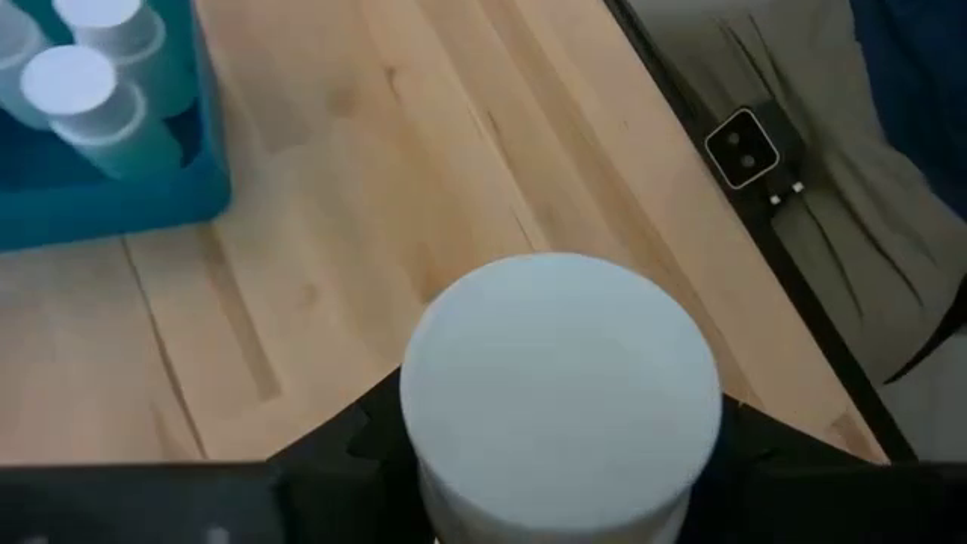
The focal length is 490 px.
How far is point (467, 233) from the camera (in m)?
0.312
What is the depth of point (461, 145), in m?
0.329
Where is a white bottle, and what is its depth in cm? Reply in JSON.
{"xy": [92, 105], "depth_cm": 21.1}
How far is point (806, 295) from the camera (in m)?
0.344
